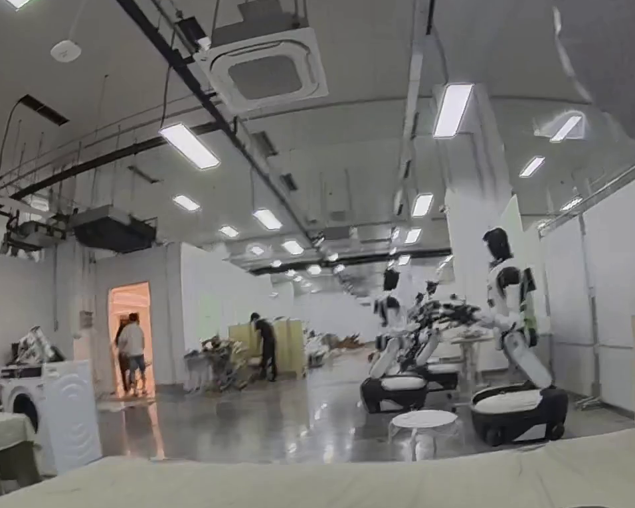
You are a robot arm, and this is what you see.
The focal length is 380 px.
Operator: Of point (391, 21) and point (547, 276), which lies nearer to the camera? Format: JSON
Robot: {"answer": "point (547, 276)"}
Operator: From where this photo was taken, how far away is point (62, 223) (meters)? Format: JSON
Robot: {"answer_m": 6.77}
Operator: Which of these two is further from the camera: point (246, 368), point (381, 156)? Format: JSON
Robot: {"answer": "point (381, 156)"}
